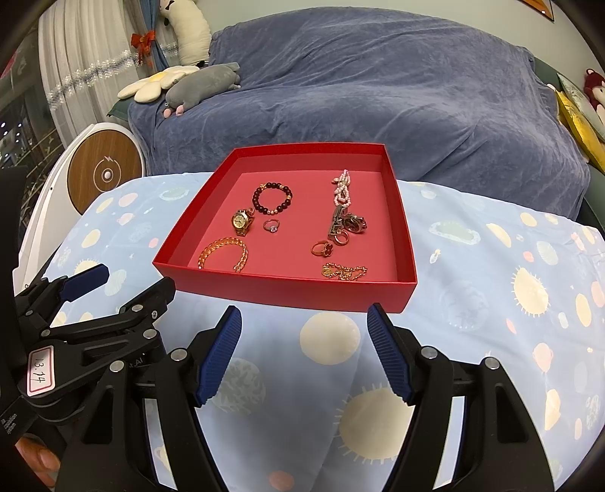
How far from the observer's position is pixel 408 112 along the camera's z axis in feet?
1.98

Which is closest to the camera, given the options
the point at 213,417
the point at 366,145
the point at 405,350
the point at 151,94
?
the point at 405,350

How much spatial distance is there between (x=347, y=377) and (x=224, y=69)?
4.545 feet

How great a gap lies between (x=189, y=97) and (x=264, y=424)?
123.8 cm

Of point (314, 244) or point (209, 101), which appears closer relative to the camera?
point (314, 244)

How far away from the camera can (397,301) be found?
0.17 m

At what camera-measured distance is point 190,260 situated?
0.849 feet

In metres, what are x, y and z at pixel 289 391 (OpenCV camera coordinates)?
(-0.011, 0.114, 0.156)

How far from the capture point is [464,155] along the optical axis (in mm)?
588

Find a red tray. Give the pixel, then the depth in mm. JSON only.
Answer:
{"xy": [287, 289], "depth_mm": 182}

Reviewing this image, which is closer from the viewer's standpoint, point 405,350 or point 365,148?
point 405,350

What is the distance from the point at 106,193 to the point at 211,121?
0.55 metres

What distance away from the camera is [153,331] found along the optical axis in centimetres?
8.6

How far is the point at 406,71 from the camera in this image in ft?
2.47

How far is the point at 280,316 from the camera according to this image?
203 mm

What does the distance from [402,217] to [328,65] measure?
104.5cm

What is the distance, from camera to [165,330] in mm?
199

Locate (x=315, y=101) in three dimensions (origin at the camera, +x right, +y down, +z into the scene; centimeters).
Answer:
(4.2, -49.8, 69.8)
